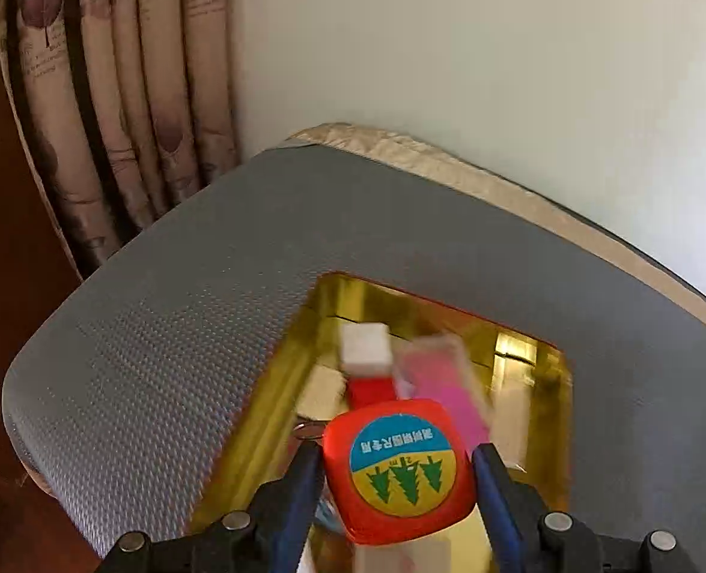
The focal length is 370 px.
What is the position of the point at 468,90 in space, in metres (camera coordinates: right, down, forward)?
(0.154, -0.289, 0.458)

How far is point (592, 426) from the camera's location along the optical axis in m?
0.249

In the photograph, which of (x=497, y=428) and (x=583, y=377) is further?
(x=583, y=377)

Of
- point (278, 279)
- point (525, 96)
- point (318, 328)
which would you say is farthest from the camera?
point (525, 96)

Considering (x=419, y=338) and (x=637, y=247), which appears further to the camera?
(x=637, y=247)

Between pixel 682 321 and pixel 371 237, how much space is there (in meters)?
0.428

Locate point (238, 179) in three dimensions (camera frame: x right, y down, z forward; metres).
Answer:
(-0.148, -0.141, 0.447)

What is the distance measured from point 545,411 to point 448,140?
1.447ft

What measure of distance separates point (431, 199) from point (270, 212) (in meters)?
0.195

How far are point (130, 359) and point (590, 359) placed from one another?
1.376 ft

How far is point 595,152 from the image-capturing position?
1.274ft

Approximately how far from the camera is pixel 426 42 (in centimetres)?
44.7

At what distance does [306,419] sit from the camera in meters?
0.216

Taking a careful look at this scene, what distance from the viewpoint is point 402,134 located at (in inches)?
22.22

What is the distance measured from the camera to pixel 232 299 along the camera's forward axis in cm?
31.0

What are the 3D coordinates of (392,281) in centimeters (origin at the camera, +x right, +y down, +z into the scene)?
(3.6, -0.5, 33.7)

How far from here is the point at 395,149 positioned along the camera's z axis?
0.519 metres

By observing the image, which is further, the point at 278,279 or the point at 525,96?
the point at 525,96

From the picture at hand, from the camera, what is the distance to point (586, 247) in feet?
1.397

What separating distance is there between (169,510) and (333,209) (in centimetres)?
33.4

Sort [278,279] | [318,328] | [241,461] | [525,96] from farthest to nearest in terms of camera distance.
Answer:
[525,96] > [278,279] > [318,328] > [241,461]

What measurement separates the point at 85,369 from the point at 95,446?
0.242ft

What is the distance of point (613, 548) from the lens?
51 millimetres
